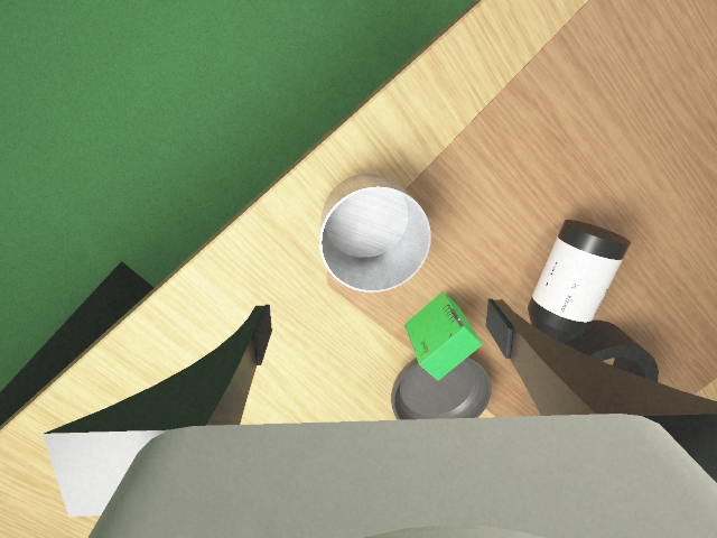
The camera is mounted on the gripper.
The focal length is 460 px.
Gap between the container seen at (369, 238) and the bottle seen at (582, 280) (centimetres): 13.1
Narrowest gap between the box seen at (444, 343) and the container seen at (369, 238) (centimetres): 6.6
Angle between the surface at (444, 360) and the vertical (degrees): 90
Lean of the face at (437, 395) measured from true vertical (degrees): 90
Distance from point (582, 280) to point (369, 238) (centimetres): 19.0
